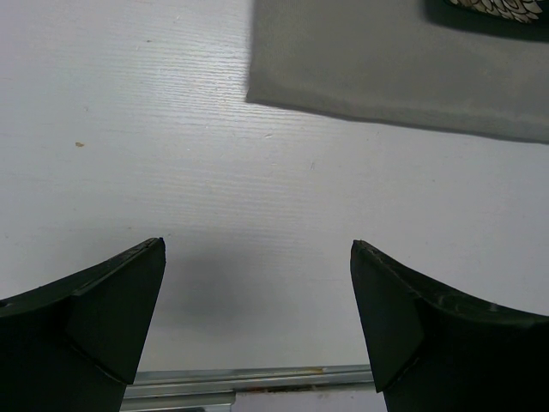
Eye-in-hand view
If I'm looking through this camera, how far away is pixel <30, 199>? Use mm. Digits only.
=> 277
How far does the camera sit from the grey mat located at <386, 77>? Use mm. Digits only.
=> 298
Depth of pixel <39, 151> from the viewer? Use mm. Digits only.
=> 272
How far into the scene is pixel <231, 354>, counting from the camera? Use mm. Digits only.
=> 328
